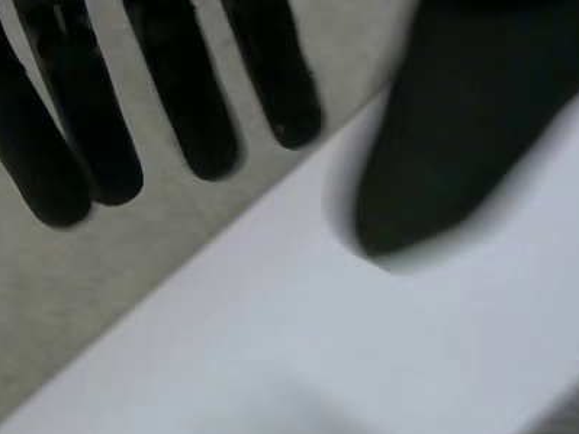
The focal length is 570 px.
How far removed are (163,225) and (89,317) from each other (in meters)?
0.13

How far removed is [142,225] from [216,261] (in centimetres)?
9.4

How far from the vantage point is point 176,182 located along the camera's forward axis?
627 mm

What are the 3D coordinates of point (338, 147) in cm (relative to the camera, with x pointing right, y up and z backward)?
(5.7, 8.2, -68.0)

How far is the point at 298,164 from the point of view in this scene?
0.70 metres

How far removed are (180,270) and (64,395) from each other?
0.580 feet

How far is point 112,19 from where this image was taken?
578mm

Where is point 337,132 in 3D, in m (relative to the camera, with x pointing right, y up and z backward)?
(0.058, 0.105, -0.721)

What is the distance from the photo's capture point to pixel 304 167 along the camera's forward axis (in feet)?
2.24

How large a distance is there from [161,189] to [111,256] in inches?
3.60

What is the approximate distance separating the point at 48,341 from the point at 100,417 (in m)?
0.15

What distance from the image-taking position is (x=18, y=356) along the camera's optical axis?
0.56m

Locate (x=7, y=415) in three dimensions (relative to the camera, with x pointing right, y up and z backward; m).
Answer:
(-0.289, -0.205, -0.554)

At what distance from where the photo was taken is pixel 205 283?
56.3cm

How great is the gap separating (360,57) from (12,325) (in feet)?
1.70

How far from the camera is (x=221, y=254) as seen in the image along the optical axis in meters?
0.60

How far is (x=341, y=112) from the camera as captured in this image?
0.73 m

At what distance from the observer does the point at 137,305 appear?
24.05 inches
